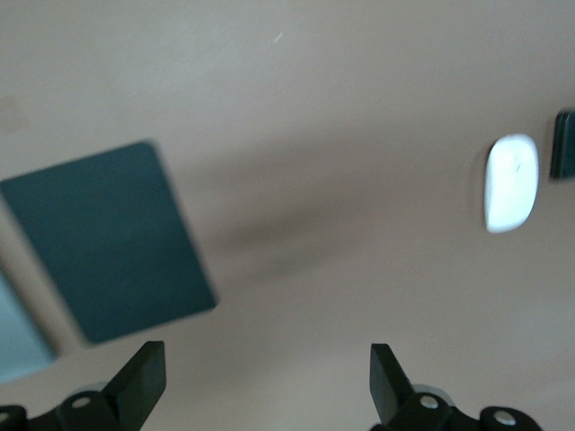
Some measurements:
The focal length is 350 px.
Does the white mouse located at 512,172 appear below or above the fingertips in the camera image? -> above
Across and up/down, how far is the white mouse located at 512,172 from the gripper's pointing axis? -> right 270 mm; up 95 mm
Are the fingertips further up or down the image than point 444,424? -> up
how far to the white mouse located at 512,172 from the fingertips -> 379 mm
